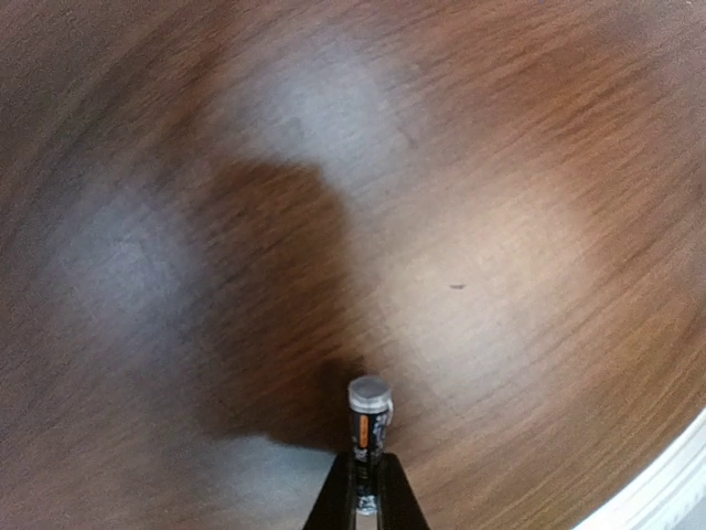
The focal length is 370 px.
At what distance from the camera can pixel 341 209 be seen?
0.08 m

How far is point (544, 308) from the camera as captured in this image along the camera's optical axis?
0.322 feet

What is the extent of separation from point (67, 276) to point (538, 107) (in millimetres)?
130

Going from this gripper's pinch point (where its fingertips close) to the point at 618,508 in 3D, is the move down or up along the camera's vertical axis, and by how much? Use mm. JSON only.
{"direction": "down", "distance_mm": 71}

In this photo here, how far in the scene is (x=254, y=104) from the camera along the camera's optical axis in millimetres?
74

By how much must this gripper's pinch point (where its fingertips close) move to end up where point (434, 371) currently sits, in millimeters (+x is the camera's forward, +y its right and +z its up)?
(4, 18, 27)

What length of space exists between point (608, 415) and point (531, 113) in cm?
11.5

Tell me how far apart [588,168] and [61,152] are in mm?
141

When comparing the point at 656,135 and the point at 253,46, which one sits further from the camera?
the point at 656,135

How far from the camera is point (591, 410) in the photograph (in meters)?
0.11

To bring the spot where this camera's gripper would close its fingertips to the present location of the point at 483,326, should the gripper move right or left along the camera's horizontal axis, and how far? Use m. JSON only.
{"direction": "right", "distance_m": 0.031}

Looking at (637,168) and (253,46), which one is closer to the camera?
(253,46)

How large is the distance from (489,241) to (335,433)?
0.07 metres

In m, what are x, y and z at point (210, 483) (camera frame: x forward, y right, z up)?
(0.095, -0.047, -0.063)

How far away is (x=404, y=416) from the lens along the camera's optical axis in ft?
0.32

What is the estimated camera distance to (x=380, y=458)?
86mm

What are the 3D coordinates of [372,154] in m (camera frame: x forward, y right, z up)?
(0.081, 0.002, 0.027)

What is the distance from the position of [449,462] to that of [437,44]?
0.390 feet

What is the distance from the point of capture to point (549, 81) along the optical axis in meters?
0.08

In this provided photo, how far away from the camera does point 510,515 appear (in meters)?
0.12

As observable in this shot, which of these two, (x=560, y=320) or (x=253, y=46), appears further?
(x=560, y=320)

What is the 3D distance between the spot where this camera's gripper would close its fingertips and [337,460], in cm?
1.3

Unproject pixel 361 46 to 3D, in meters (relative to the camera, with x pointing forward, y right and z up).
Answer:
(0.074, 0.000, 0.052)

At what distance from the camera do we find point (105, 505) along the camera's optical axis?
9.2 centimetres

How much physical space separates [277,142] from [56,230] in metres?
0.06
